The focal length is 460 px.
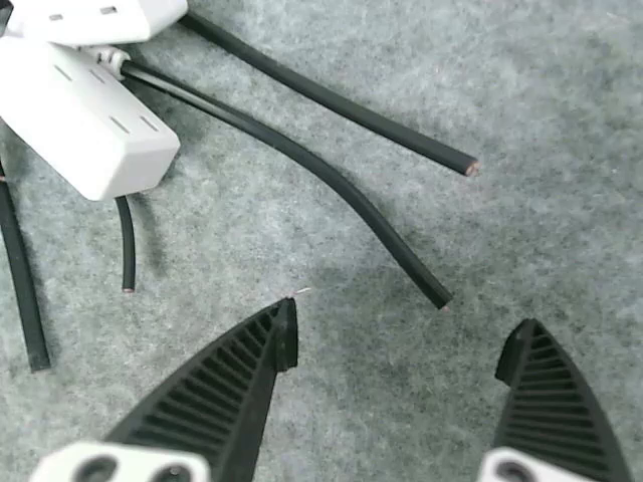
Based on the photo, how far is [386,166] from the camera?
14.8 centimetres

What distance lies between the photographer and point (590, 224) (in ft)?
0.454

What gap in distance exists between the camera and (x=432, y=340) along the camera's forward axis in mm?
141

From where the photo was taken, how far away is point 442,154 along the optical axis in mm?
140

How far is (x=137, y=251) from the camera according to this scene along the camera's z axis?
0.509 ft

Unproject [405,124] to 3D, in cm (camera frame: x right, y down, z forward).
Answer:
(2.9, -3.7, 14.8)

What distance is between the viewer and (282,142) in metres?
0.148

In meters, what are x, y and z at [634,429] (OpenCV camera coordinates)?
(0.092, 0.056, 0.131)

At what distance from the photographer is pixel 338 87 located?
0.152 meters

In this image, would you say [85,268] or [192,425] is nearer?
[192,425]

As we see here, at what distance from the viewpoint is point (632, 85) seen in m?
0.140

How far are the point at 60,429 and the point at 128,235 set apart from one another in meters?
0.067

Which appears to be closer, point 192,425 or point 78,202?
point 192,425

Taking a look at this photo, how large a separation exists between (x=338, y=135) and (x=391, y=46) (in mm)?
34

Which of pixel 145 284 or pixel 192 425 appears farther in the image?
pixel 145 284

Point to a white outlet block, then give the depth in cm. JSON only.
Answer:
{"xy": [88, 125], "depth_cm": 13.2}

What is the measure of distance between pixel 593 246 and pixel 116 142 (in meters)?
0.144

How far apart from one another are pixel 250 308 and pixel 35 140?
0.270ft
